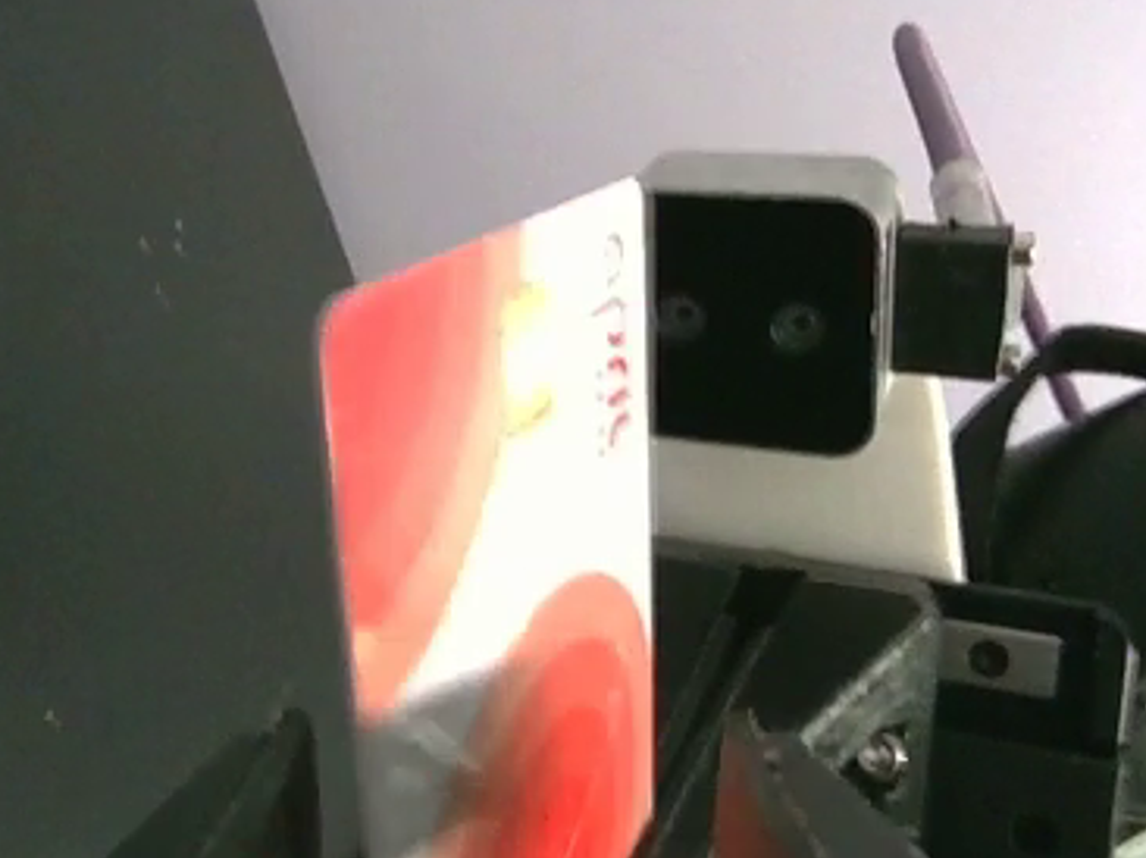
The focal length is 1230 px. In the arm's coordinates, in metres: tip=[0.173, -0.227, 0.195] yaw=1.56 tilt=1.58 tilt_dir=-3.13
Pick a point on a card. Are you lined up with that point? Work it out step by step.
Card: at (483, 374)
Spot straight below the gripper: (507, 794)
Error right in the picture ≈ -0.031 m
Error up in the picture ≈ 0.005 m
Picture right, in the arm's axes = (cos(yaw), sin(yaw)) = (cos(1.56), sin(1.56)) = (0.011, 1.000)
Picture up, in the arm's axes = (-sin(yaw), cos(yaw)) = (-1.000, 0.011)
Move = error right × picture right + error up × picture up = -0.031 × (0.011, 1.000) + 0.005 × (-1.000, 0.011) = (-0.005, -0.031) m
Goal = tip + move = (0.173, -0.227) + (-0.005, -0.031) = (0.168, -0.258) m
Length of the move = √((-0.005)² + (-0.031)²) = 0.031 m
Lined up (within 0.02 m)? 0.031 ≥ 0.02, so no
